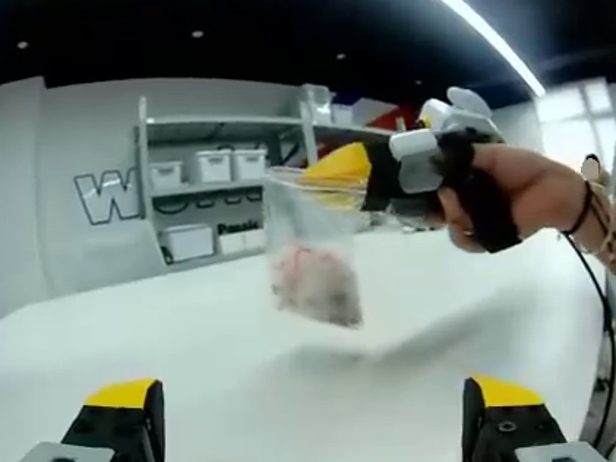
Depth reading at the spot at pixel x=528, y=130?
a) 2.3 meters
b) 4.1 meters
b)
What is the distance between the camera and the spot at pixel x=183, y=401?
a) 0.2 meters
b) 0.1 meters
a)
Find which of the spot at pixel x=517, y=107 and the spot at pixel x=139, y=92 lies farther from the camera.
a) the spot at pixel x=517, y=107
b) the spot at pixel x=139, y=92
a)
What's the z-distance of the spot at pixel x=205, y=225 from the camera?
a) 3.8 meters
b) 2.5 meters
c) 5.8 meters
b)
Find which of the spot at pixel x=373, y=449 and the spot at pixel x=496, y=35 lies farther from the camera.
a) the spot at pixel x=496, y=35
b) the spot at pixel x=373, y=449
a)
